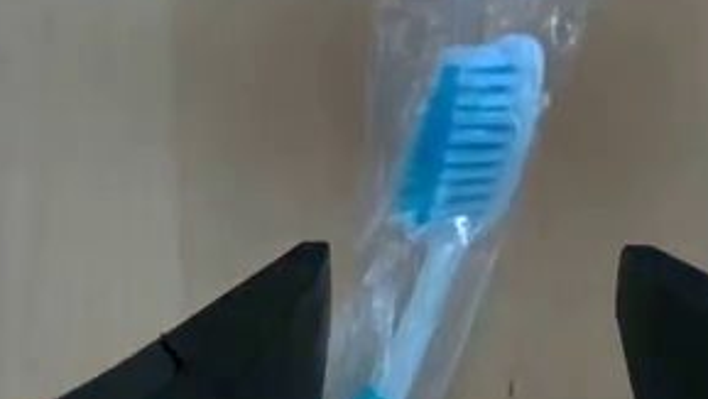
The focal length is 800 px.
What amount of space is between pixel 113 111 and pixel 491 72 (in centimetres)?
5.9

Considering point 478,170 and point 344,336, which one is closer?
point 478,170

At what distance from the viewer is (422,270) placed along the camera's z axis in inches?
5.10

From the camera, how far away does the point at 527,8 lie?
113 mm

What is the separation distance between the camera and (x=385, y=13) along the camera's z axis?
0.115 metres

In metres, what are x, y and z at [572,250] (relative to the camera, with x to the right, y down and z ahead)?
(0.035, 0.008, 0.127)

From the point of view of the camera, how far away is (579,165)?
0.121m

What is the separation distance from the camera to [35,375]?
0.483 ft

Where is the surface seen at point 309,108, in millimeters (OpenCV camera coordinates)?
(-7, -14, 122)

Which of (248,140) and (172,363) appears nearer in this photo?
(172,363)

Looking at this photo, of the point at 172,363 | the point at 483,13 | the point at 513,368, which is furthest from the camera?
the point at 513,368

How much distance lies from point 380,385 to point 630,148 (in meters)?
0.058

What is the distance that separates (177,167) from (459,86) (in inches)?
1.89

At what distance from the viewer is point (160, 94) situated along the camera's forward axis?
12.4 centimetres

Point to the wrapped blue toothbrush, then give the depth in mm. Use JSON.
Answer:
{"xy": [429, 302], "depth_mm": 132}

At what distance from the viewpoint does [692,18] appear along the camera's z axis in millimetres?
111

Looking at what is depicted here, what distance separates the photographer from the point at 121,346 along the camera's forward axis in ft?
0.469

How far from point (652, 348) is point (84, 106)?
9.0 cm
